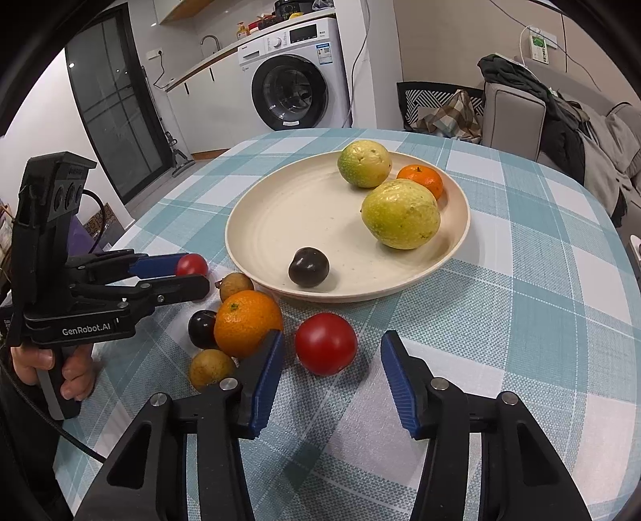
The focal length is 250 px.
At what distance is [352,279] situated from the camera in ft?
0.529

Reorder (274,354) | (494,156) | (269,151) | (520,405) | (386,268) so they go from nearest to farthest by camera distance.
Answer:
(520,405) → (274,354) → (386,268) → (494,156) → (269,151)

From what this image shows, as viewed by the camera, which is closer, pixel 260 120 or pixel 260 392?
pixel 260 392

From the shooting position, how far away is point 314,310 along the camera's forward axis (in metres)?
0.155

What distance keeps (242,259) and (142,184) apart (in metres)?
2.399

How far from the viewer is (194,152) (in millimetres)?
1876

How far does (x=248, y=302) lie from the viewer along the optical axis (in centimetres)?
12.5

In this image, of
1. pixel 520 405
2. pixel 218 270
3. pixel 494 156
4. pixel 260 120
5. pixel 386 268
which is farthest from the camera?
pixel 260 120

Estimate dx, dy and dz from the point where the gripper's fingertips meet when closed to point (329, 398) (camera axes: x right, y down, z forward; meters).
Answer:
(-0.002, 0.027, -0.012)

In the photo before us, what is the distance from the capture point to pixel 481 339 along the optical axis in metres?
0.122

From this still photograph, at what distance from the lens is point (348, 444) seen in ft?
0.328

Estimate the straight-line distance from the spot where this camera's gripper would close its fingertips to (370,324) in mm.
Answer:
27

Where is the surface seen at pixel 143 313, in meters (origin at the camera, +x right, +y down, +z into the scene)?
(-0.115, 0.022, 0.116)

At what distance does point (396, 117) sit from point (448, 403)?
1.544m

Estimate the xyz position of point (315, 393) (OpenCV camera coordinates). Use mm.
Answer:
(-9, 62, 120)

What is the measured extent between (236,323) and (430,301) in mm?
114

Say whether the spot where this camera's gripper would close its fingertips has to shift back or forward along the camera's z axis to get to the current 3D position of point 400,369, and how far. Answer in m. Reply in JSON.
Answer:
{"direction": "back", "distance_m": 0.040}

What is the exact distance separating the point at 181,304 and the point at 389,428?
0.586 feet

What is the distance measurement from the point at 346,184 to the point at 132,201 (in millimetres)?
2327

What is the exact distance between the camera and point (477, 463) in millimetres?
79

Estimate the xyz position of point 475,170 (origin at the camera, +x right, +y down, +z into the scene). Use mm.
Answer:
(177, -131, 245)

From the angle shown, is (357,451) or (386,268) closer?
(357,451)

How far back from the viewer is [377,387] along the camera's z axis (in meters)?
0.118

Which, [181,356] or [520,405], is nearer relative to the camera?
[520,405]

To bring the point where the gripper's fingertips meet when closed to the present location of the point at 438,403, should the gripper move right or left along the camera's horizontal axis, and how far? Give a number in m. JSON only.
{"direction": "right", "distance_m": 0.034}

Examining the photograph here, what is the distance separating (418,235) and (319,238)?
0.264 ft

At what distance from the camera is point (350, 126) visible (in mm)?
1066
